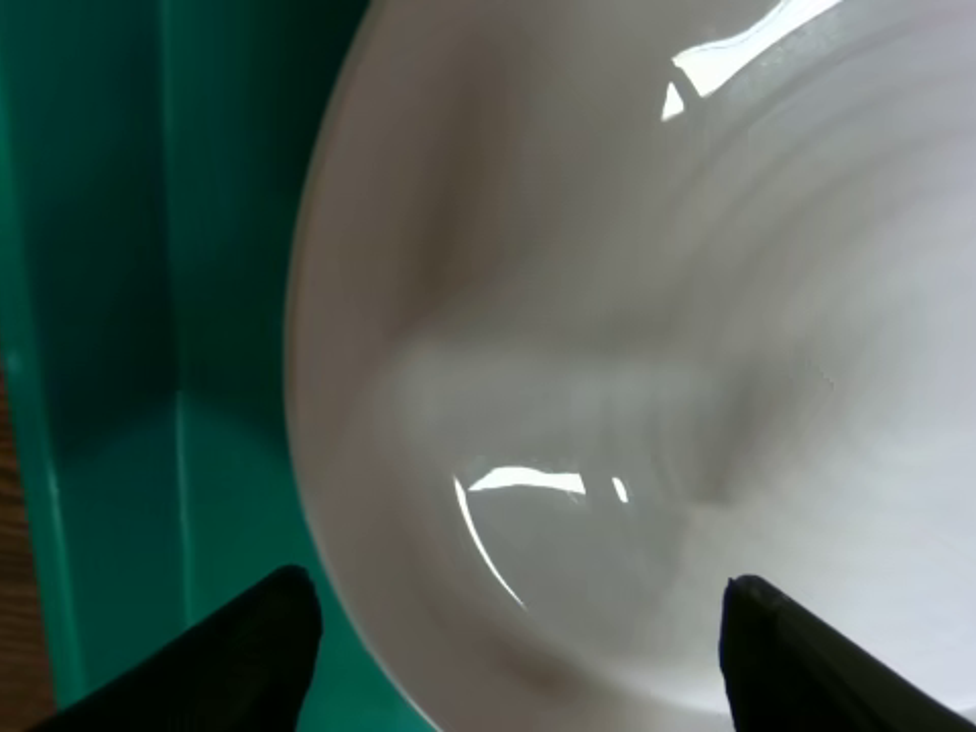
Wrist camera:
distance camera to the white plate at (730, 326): 3.7 inches
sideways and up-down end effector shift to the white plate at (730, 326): 1.2 inches right; 1.4 inches up
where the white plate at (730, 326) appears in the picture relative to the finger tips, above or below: above
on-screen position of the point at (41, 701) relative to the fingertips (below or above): below
